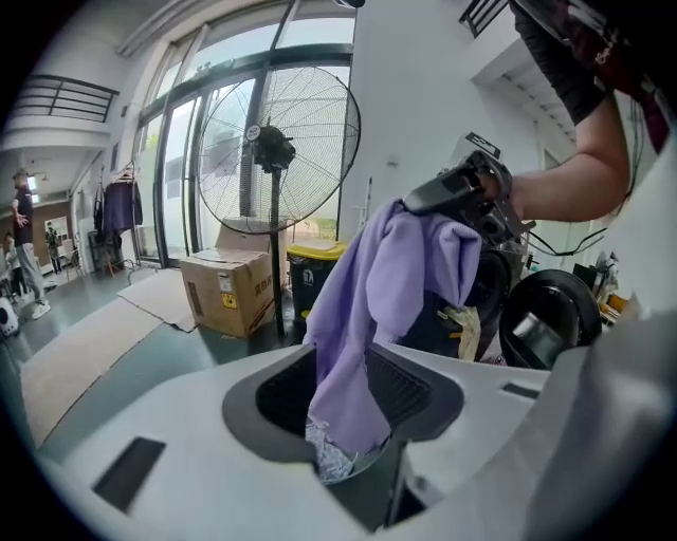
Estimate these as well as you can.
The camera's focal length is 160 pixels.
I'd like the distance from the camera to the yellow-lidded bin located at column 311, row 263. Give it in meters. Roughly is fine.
0.89

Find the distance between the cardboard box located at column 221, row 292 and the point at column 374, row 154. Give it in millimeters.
1366

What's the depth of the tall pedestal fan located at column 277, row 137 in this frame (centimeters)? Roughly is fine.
50

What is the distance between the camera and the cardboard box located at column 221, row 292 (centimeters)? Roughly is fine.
75

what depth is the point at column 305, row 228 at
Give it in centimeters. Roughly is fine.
151

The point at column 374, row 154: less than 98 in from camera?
Yes

